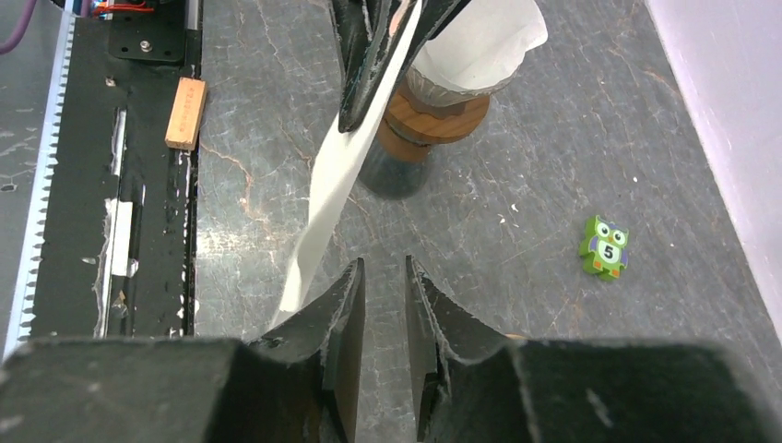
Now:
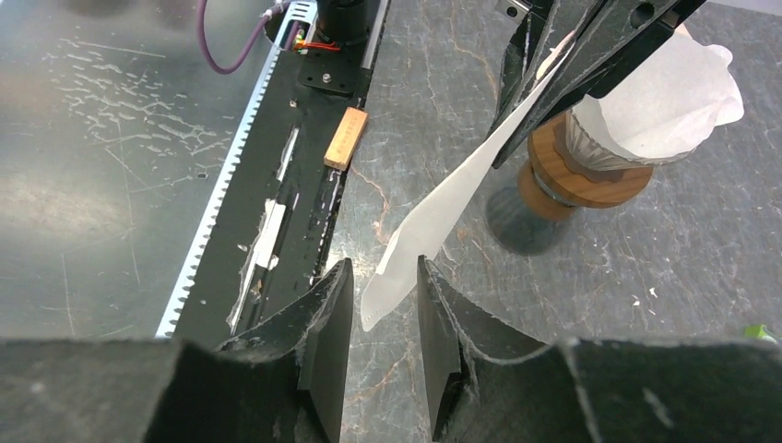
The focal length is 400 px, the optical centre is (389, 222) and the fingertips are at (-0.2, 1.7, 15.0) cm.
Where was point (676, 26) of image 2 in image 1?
out of view
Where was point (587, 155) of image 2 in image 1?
[427, 94]
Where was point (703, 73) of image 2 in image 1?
[512, 1]
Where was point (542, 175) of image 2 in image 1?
[392, 121]
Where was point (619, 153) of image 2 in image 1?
[451, 88]
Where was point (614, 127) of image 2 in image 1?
[449, 63]
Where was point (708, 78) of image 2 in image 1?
[517, 5]
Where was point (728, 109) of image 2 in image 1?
[535, 33]
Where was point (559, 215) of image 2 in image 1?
[418, 155]
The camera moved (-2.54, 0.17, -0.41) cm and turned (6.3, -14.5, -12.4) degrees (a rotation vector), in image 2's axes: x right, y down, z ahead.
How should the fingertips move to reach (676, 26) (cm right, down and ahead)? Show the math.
Same point in image 1: out of view, so can't triangulate
Estimated depth ≈ 17.8 cm
Right of the camera ≈ 12.9 cm
Down from the camera ≈ -8.9 cm
Offset = (right, down, depth) - fingertips = (12.9, -8.9, 17.8) - (-0.2, 1.7, 15.0) = (13.1, -10.6, 2.8) cm
If I closed now, would that point be between the fingertips? no
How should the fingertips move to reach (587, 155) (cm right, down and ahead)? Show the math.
Same point in image 1: (427, 94)
Lens distortion: small
Without the rotation = (427, 94) rotated by (-6.3, 14.5, 12.4) degrees = (554, 157)
Shift in x = 554 - 587 = -33 px
Pixels from centre = 554 - 389 = 165 px
Depth = (focal length × move right - pixels from centre × move ahead) / shift = (400 × (-2.54) - 165 × (-0.41)) / (-33) = (-1016 - (-67.65)) / (-33) = -948.35 / (-33) = 28.7 cm
Right of the camera ≈ 14.3 cm
Down from the camera ≈ -4.9 cm
Offset = (right, down, depth) - fingertips = (14.3, -4.9, 28.7) - (-0.2, 1.7, 15.0) = (14.5, -6.6, 13.7) cm
If I closed now, would that point be between the fingertips? no
